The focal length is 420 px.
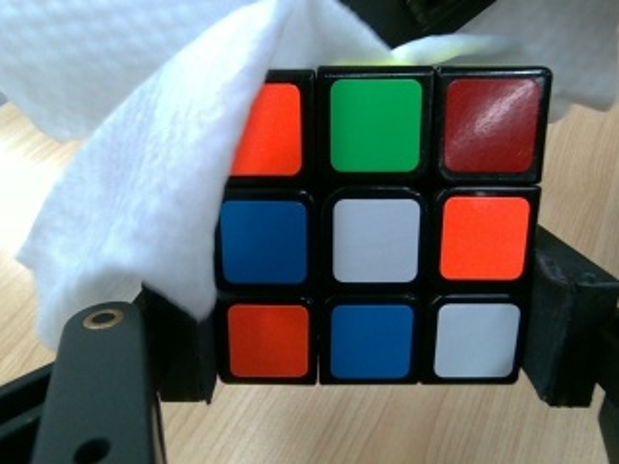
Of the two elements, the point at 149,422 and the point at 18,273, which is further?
the point at 18,273

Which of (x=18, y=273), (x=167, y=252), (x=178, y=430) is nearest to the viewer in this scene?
(x=167, y=252)

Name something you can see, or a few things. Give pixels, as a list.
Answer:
- white wet wipe [146, 182]

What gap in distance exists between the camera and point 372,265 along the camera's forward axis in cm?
8.4

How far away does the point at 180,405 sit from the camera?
0.602 feet

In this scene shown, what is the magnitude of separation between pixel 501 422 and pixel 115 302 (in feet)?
0.47

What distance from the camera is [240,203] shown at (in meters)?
0.08

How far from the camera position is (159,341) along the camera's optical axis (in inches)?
3.11

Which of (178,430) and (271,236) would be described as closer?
(271,236)

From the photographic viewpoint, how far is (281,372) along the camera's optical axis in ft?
0.30

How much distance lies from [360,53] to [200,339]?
7.2cm

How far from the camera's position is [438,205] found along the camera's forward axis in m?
0.08

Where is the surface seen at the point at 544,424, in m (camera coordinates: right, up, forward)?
(0.086, -0.070, 0.151)

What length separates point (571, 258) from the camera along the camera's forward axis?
0.264 feet

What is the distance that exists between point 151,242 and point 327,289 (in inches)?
1.38

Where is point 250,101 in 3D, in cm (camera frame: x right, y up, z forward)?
(-1.1, 2.4, 7.7)

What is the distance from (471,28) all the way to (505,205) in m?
0.06

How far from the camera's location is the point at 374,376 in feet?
0.29
